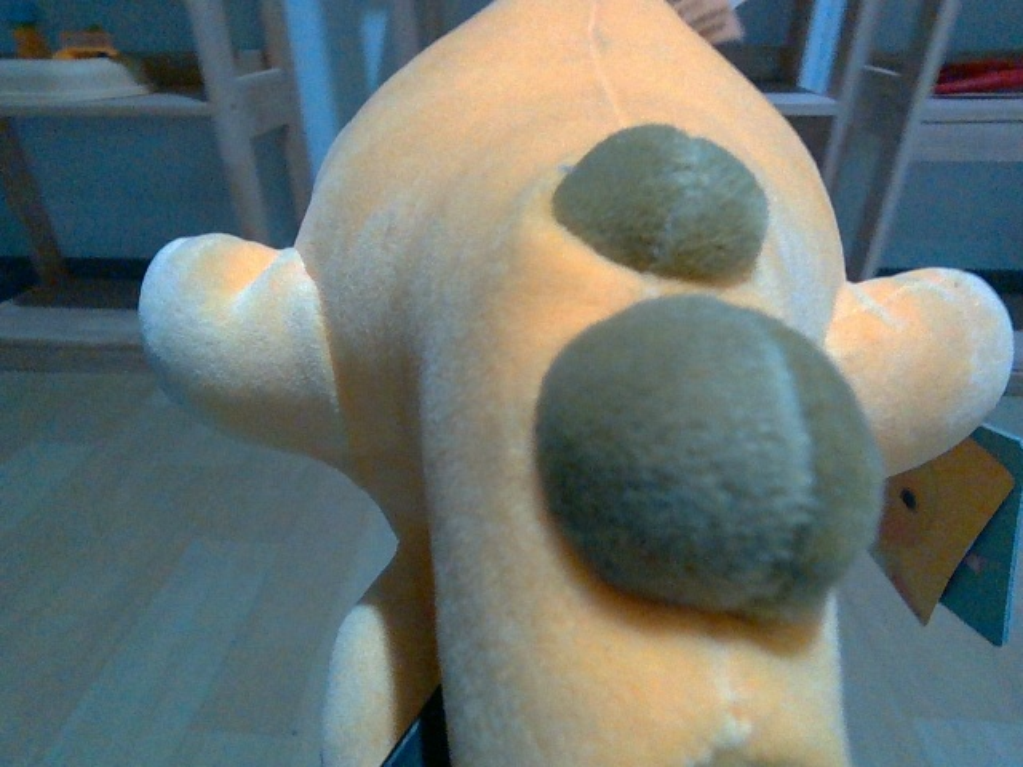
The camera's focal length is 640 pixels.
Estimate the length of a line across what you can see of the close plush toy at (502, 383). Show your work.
Actual size: about 16.4 cm
Edges: (165, 383), (1004, 383)
Size in the image = 1004 - 165 = 839 px
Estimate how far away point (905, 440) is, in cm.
12.5
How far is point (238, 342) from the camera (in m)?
0.113
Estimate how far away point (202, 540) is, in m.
0.835
